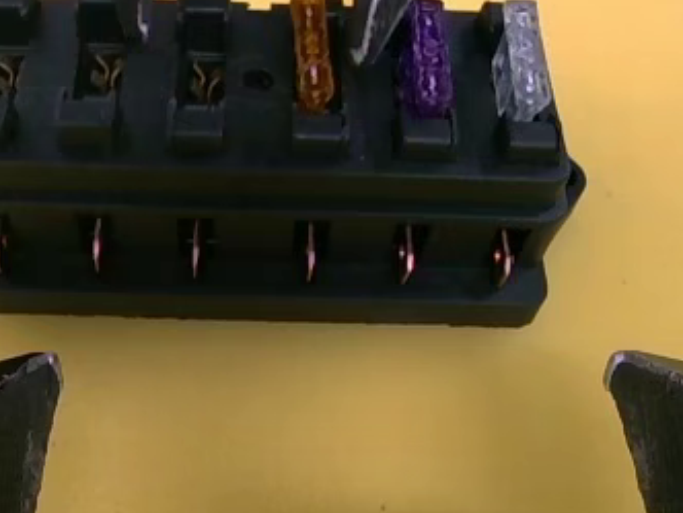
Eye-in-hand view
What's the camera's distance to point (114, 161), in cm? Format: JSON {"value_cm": 10.9}
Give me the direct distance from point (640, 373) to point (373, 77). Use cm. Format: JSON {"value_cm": 5.6}
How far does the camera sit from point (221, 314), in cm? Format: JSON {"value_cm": 12.5}
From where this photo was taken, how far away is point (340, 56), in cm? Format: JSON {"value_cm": 12.1}
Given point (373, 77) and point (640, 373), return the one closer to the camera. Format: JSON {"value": "point (640, 373)"}
